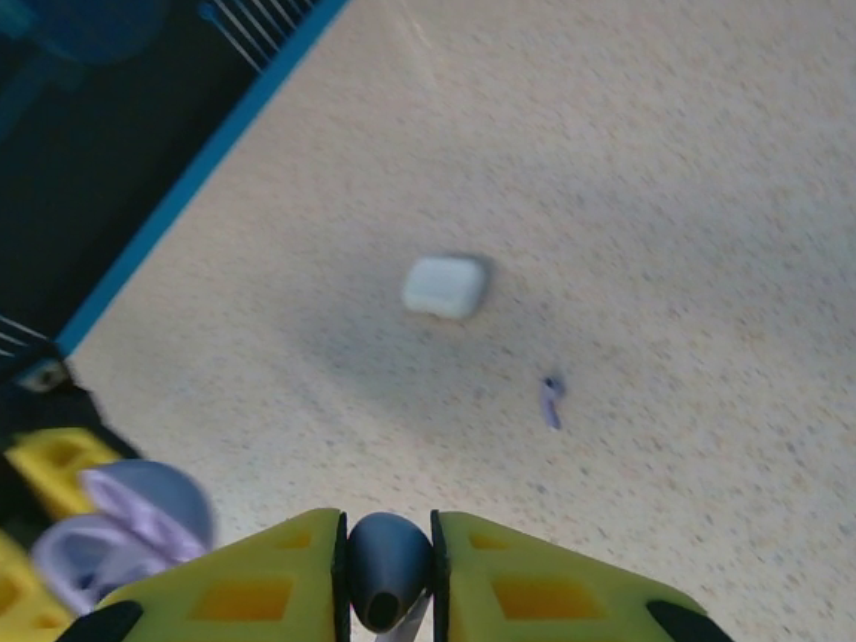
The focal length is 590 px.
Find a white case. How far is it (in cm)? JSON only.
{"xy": [442, 285], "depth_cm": 40.6}
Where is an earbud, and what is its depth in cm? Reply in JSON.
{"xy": [383, 572], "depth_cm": 8.0}
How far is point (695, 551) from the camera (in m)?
0.28
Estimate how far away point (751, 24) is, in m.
0.40
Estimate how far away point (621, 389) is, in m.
0.33
